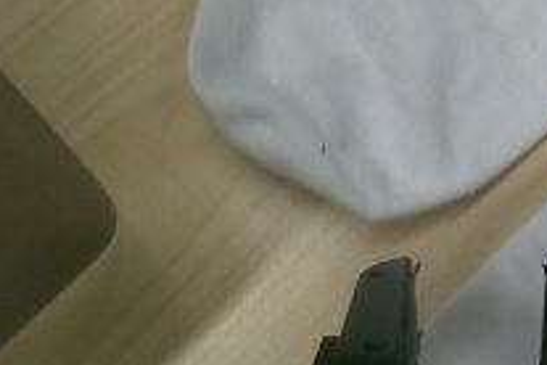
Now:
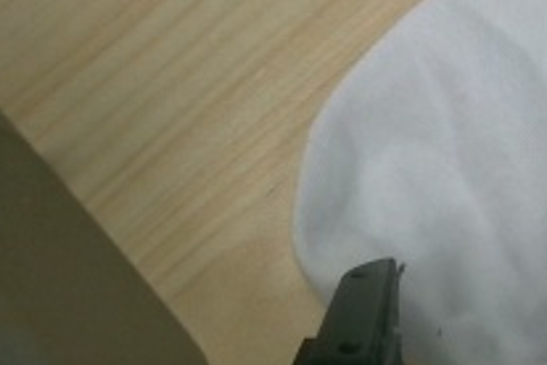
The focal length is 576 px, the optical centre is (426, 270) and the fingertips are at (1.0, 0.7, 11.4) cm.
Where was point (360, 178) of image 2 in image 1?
[258, 28]
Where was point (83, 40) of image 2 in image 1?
out of view
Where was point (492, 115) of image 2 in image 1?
out of view
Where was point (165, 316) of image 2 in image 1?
[74, 161]
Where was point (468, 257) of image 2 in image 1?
[359, 100]
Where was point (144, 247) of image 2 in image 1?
[54, 98]
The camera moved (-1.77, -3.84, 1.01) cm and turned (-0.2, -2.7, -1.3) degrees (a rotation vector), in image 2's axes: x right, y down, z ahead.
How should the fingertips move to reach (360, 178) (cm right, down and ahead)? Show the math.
Match in image 1: (258, 28)
Lens distortion: small
With the camera's turn undone = (258, 28) rotated by (0.2, 2.7, 1.3) degrees = (292, 25)
Parallax in y = 25 - 178 = -153 px
Pixels from centre = 25 - 270 = -245 px
Depth = (focal length × move down - pixels from centre × move ahead) / parallax = (576 × (-3.84) - (-245) × 1.01) / (-153) = (-2211.84 - (-247.45)) / (-153) = -1964.39 / (-153) = 12.8 cm
Right of the camera = (x - centre x) × depth / focal length = (360 - 426) × 12.8 / 576 = -1.5 cm
Down from the camera = (y - centre y) × depth / focal length = (178 - 270) × 12.8 / 576 = -2.0 cm
From the fingertips = (right, down, depth) - fingertips = (-1.5, -2.0, 12.8) - (1.0, 0.7, 11.4) = (-2.5, -2.7, 1.4) cm
Between the fingers? no
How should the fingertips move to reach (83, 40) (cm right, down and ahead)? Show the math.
Match in image 1: out of view, so can't triangulate
Depth ≈ 13.2 cm
Right of the camera = (x - centre x) × depth / focal length = (83 - 426) × 13.2 / 576 = -7.9 cm
Down from the camera = (y - centre y) × depth / focal length = (40 - 270) × 13.2 / 576 = -5.3 cm
From the fingertips = (right, down, depth) - fingertips = (-7.9, -5.3, 13.2) - (1.0, 0.7, 11.4) = (-8.9, -6.0, 1.8) cm
Between the fingers? no
